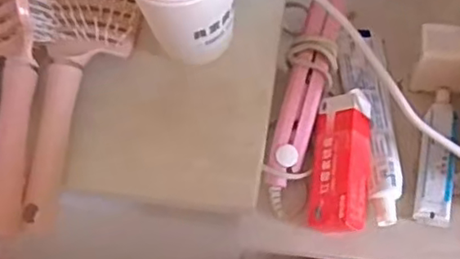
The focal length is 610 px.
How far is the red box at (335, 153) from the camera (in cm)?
47.7
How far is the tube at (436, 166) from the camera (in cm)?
49.5
